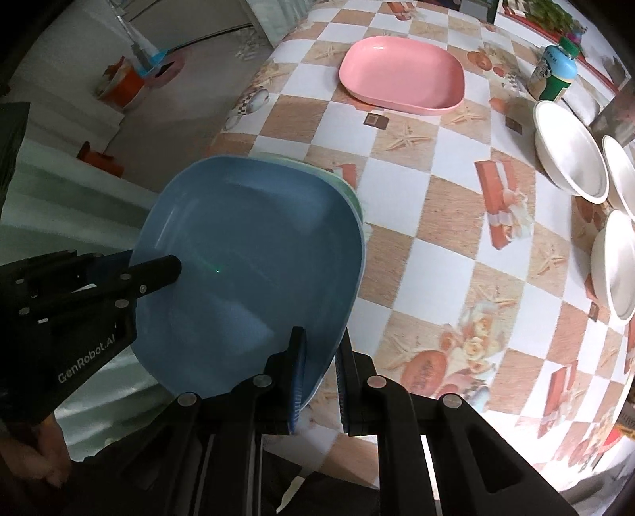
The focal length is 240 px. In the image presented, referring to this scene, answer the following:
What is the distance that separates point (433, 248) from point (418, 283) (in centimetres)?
3.3

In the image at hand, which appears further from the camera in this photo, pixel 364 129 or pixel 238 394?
pixel 364 129

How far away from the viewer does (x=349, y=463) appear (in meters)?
0.190

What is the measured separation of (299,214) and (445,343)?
160 mm

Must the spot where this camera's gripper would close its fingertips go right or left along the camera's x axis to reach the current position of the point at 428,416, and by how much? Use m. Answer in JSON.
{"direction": "right", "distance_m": 0.032}

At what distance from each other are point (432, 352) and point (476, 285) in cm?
7.0

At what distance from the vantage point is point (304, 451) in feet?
0.656

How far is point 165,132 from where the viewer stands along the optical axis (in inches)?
40.14

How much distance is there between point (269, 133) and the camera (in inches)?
9.12

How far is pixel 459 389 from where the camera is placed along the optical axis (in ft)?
0.584

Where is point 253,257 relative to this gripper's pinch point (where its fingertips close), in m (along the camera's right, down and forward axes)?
(-0.042, -0.045, 0.018)

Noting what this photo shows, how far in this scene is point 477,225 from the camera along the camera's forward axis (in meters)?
0.186

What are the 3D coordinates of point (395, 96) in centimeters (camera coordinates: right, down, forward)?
(8.3, -19.2, 21.0)

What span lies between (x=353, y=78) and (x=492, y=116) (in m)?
0.169

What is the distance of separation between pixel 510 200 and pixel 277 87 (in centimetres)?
29.0

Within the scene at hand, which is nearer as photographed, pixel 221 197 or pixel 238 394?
pixel 238 394

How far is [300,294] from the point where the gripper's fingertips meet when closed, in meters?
0.029

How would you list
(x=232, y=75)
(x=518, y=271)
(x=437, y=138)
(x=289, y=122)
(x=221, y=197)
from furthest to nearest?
(x=232, y=75) > (x=289, y=122) > (x=437, y=138) > (x=518, y=271) > (x=221, y=197)

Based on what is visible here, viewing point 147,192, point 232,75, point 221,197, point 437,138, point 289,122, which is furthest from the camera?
point 232,75

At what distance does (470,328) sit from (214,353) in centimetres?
20.4

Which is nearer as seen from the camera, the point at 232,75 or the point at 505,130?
the point at 505,130

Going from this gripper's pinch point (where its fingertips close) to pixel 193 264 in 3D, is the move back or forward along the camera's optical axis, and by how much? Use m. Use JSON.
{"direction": "forward", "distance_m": 0.023}

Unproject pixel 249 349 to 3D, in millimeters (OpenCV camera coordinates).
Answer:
(-44, 48, 142)

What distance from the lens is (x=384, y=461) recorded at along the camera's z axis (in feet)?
0.141

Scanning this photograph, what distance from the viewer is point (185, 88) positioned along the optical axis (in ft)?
3.409

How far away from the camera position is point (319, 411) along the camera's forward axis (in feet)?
0.663

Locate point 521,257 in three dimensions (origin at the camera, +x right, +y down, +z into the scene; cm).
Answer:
(19.0, -1.3, 17.4)
